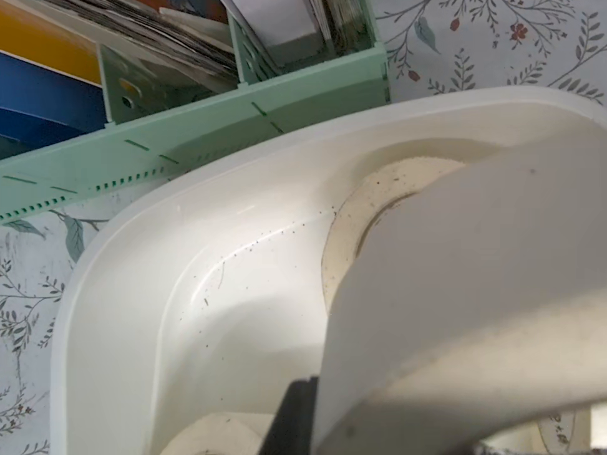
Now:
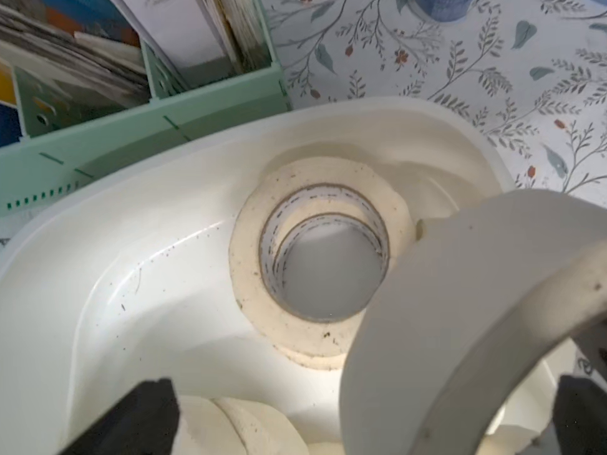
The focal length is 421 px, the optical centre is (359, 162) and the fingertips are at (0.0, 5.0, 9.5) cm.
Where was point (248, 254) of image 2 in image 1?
[342, 268]
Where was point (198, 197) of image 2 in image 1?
[288, 190]
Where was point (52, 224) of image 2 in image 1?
[141, 217]
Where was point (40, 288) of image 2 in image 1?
[127, 277]
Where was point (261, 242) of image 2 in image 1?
[356, 255]
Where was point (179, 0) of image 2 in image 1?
out of view
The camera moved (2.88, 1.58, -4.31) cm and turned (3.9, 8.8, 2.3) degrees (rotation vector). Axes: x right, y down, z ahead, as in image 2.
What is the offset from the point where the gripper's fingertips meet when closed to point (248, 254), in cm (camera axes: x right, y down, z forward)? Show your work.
Same point in image 1: (342, 268)
Lens distortion: small
With the camera's turn undone = (342, 268) rotated by (-3.9, -8.8, -2.3) degrees = (280, 303)
Parallax in y = 303 - 254 = 49 px
Pixels from centre = 303 - 162 = 141 px
Depth = (focal length × move down - pixels from centre × move ahead) / parallax = (421 × 1.58 - 141 × (-4.31)) / 49 = (665.18 - (-607.71)) / 49 = 1272.89 / 49 = 26.0 cm
Right of the camera ≈ -6.9 cm
Down from the camera ≈ 5.3 cm
Offset = (right, down, depth) - fingertips = (-6.9, 5.3, 26.0) - (0.0, 5.0, 9.5) = (-6.9, 0.3, 16.5) cm
Between the fingers? no
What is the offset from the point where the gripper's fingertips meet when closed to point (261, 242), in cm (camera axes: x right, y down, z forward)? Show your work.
Same point in image 1: (356, 255)
Lens distortion: small
With the camera's turn undone = (356, 255) rotated by (-3.9, -8.8, -2.3) degrees = (295, 288)
Parallax in y = 288 - 242 = 46 px
Pixels from centre = 288 - 162 = 126 px
Depth = (focal length × move down - pixels from centre × move ahead) / parallax = (421 × 1.58 - 126 × (-4.31)) / 46 = (665.18 - (-543.06)) / 46 = 1208.24 / 46 = 26.3 cm
Right of the camera ≈ -6.2 cm
Down from the camera ≈ 4.7 cm
Offset = (right, down, depth) - fingertips = (-6.2, 4.7, 26.3) - (0.0, 5.0, 9.5) = (-6.2, -0.3, 16.8) cm
Between the fingers? no
